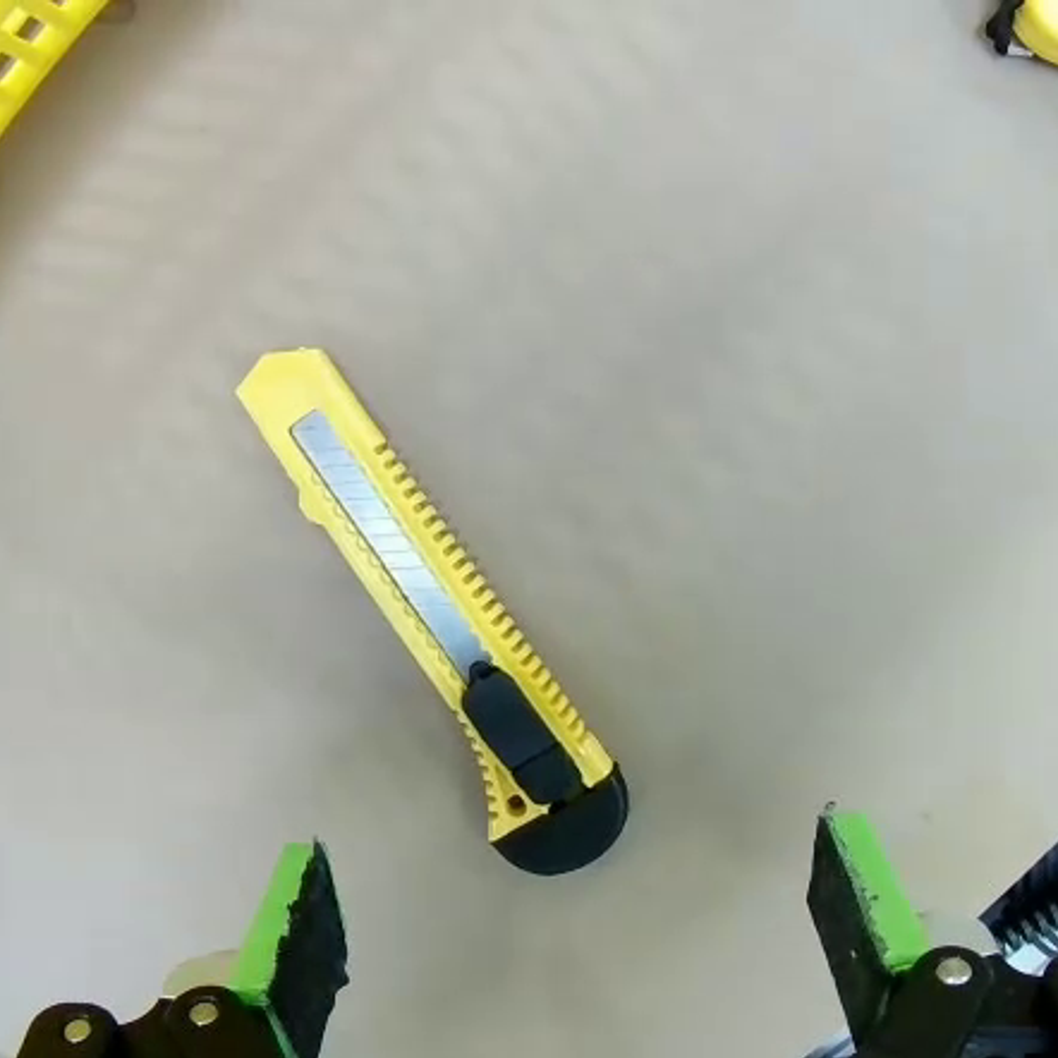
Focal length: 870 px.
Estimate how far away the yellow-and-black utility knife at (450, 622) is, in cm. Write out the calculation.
Physical size ≈ 14.4 cm
Edges: (297, 352), (588, 863)
Size in pixels = √((588 - 297)² + (863 - 352)²) = 588 px
Depth = focal length · physical size / size in pixels = 870 · 14.4 / 588 = 21.3 cm
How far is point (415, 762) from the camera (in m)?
0.217
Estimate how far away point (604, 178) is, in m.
0.183
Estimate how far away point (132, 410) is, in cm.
19.6
